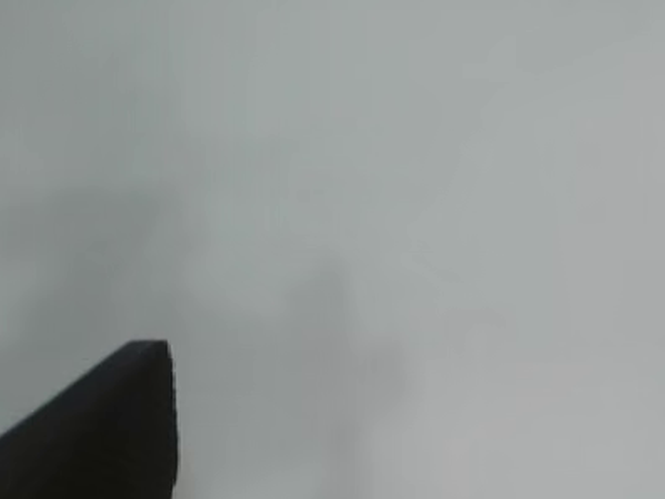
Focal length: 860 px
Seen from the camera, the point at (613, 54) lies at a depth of 16.6 in.
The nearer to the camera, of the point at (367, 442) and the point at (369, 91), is the point at (367, 442).
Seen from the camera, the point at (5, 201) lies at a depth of 16.8 in.
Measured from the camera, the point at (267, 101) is 17.3 in away.
